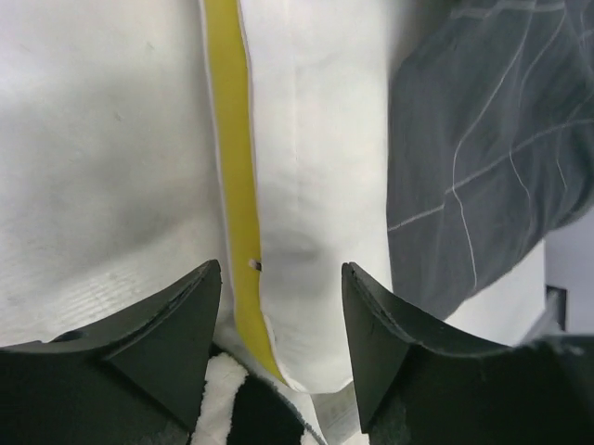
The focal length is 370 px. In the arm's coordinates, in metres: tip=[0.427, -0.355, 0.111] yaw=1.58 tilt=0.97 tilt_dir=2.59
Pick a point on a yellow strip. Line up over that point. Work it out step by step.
Yellow strip: pixel (232, 158)
Spot straight below the gripper: (248, 257)
Error right in the image ≈ -0.008 m
Error up in the image ≈ 0.046 m
Image right, in the arm's axes = (cos(yaw), sin(yaw)) = (cos(1.58), sin(1.58)) = (-0.009, 1.000)
Image up, in the arm's axes = (-sin(yaw), cos(yaw)) = (-1.000, -0.009)
Move = error right × image right + error up × image up = -0.008 × (-0.009, 1.000) + 0.046 × (-1.000, -0.009) = (-0.046, -0.008) m
New position = tip + move = (0.427, -0.355) + (-0.046, -0.008) = (0.381, -0.363) m
Length of the move = √((-0.046)² + (-0.008)²) = 0.047 m
Lined up to begin with (within 0.02 m)? 0.047 ≥ 0.02, so no
